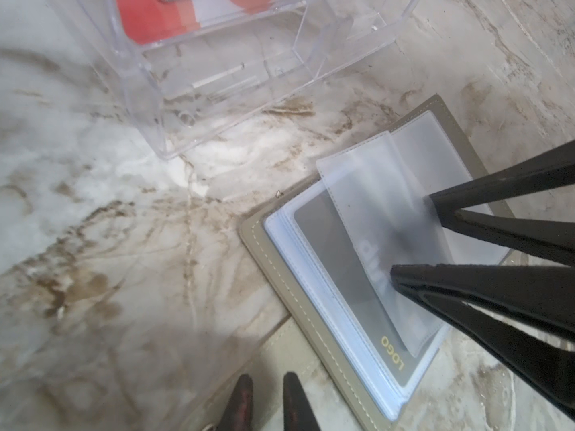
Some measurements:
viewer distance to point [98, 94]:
104 millimeters
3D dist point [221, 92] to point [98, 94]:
51 millimeters
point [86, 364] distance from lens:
77 millimeters
